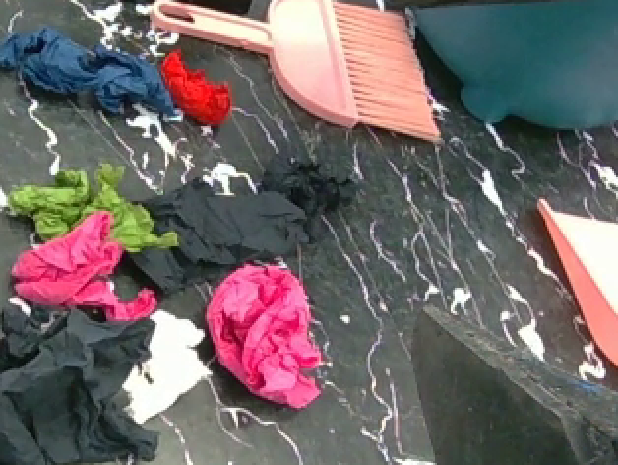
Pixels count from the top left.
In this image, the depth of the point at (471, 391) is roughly 125 mm.
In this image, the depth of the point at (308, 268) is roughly 416 mm.
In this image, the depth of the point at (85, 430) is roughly 299 mm.
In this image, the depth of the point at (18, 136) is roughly 377 mm.
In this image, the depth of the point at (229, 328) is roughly 351 mm.
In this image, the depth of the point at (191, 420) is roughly 336 mm.
